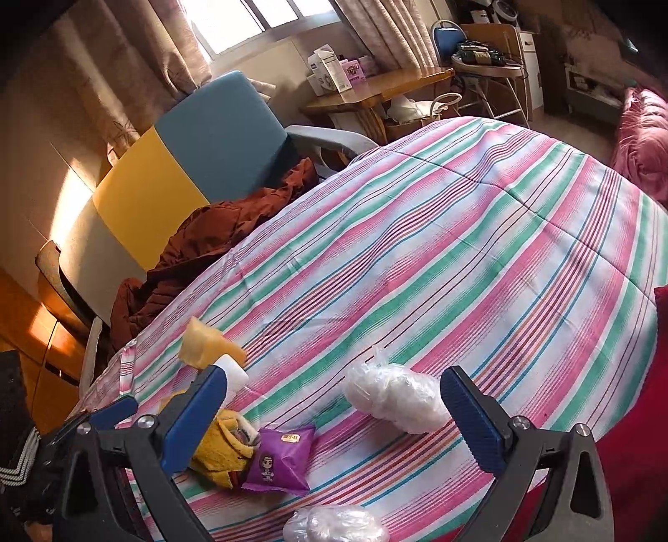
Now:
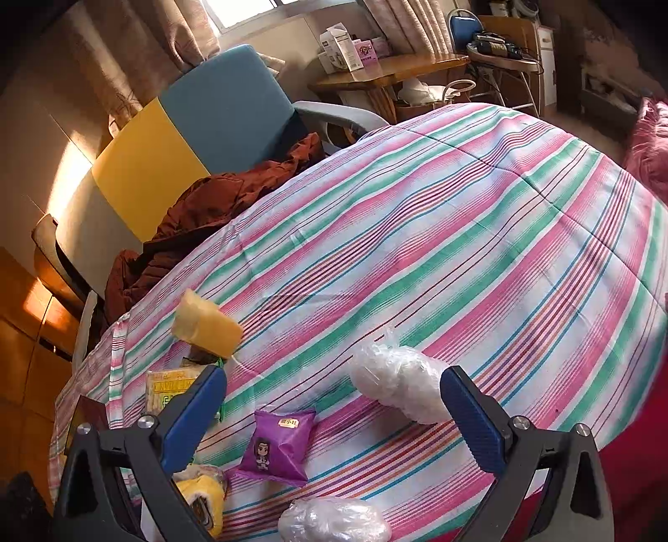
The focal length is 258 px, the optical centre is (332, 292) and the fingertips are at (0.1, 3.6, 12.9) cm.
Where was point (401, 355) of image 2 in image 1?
[388, 372]
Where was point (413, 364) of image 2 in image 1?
[400, 379]
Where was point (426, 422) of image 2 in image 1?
[417, 433]
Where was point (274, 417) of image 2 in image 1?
[277, 434]
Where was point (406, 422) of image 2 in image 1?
[398, 433]
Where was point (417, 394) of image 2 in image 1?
[405, 407]
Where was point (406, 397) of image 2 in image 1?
[396, 410]
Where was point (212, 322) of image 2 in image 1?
[217, 348]
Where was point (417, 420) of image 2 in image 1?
[408, 431]
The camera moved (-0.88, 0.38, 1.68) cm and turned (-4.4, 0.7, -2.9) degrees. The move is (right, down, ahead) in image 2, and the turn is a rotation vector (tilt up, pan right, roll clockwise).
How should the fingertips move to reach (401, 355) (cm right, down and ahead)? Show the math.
In image 1: (388, 372)
Lens distortion: small
Corrected for the turn = (388, 372) rotated by (4.4, -0.7, 2.9) degrees = (380, 353)
Disparity in x = 380 − 401 = -21 px
Pixels from centre = 380 − 332 = 48 px
Depth = (focal length × move right − pixels from centre × move ahead) ÷ disparity = (258 × (-0.88) − 48 × 1.68) ÷ (-21) = (-227.04 − 80.64) ÷ (-21) = -307.68 ÷ (-21) = 14.7 cm
Right of the camera ≈ 4.1 cm
Down from the camera ≈ 3.8 cm
From the fingertips = (right, down, depth) − fingertips = (4.1, 3.8, 14.7) − (0.1, 3.6, 12.9) = (4.0, 0.2, 1.8) cm
Between the fingers? no
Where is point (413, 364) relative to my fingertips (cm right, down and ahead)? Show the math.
In image 1: (400, 379)
Lens distortion: small
Corrected for the turn = (400, 379) rotated by (4.4, -0.7, 2.9) degrees = (391, 360)
Disparity in x = 391 − 413 = -22 px
Pixels from centre = 391 − 332 = 59 px
Depth = (focal length × move right − pixels from centre × move ahead) ÷ disparity = (258 × (-0.88) − 59 × 1.68) ÷ (-22) = (-227.04 − 99.12) ÷ (-22) = -326.16 ÷ (-22) = 14.8 cm
Right of the camera ≈ 4.9 cm
Down from the camera ≈ 4.4 cm
From the fingertips = (right, down, depth) − fingertips = (4.9, 4.4, 14.8) − (0.1, 3.6, 12.9) = (4.8, 0.8, 1.9) cm
Between the fingers? no
